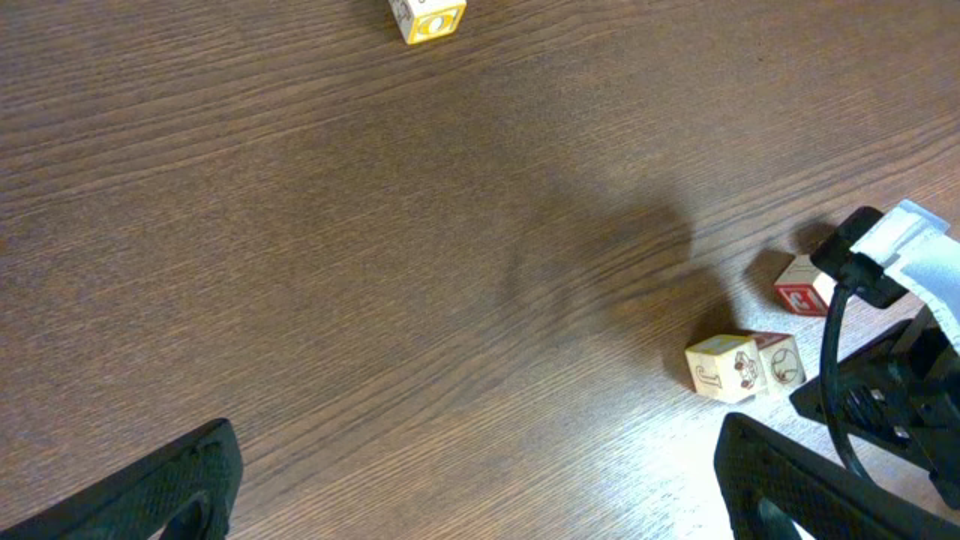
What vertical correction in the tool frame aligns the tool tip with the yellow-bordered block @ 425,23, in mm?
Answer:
Around 77 millimeters up, I think.
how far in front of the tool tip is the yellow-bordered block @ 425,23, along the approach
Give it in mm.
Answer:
Roughly 216 millimeters.
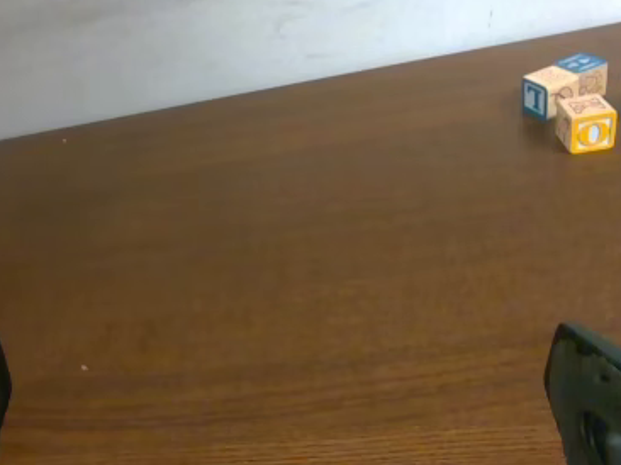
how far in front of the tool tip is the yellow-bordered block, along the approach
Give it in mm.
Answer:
Roughly 285 millimeters.
